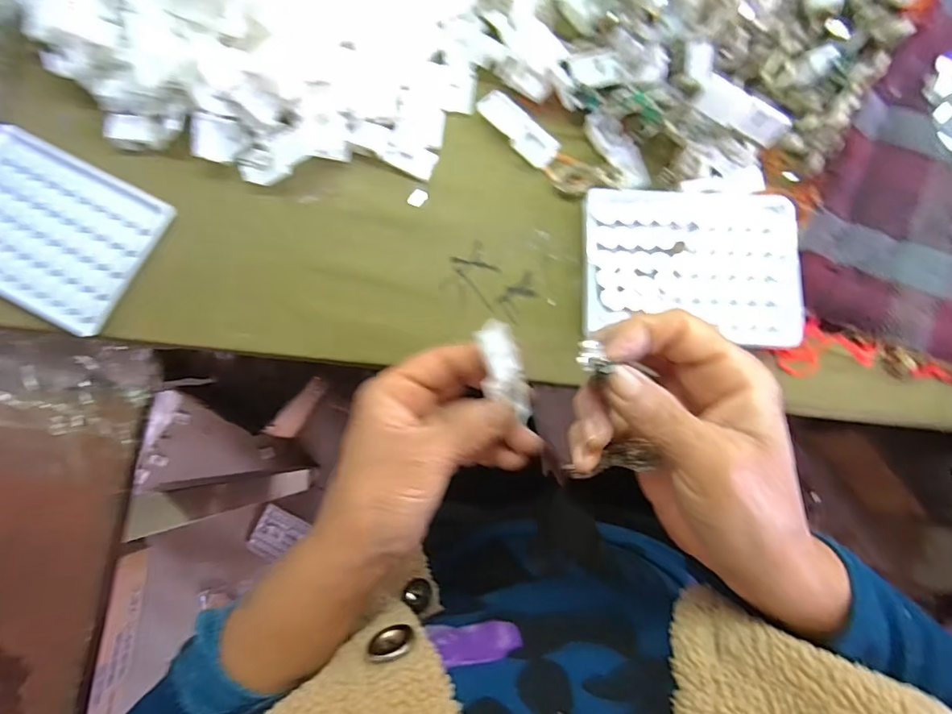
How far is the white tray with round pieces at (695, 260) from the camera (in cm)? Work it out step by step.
Opposite edges: (584, 268), (800, 268)
True size ≈ 13.5 cm
Size in the image = 800 − 584 = 216 px
Focal length ≈ 520 px
Depth = focal length × true size ÷ size in the image = 520 × 13.5 ÷ 216 = 32.5 cm
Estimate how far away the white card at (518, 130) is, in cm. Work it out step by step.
Opposite edges: (482, 97), (552, 161)
True size ≈ 6.3 cm
Size in the image = √((552 − 482)² + (161 − 97)²) = 95 px
Depth = focal length × true size ÷ size in the image = 520 × 6.3 ÷ 95 = 34.5 cm
